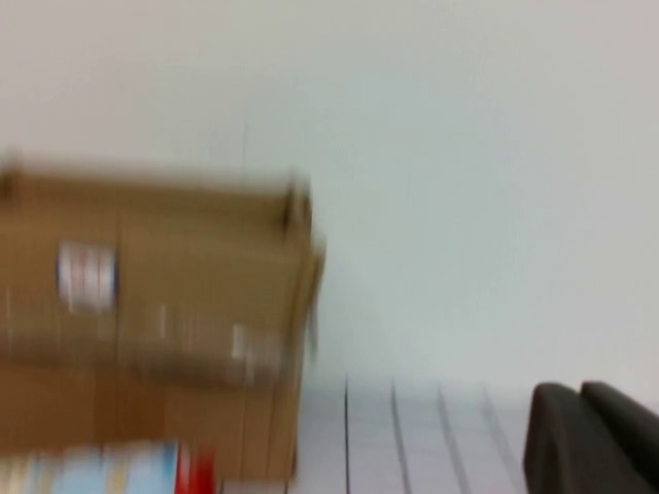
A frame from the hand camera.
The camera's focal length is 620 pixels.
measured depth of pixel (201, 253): 393 mm
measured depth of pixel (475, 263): 604 mm
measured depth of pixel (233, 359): 419 mm
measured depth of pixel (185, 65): 544 mm
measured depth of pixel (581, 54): 544 mm
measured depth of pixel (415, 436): 550 mm
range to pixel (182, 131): 562 mm
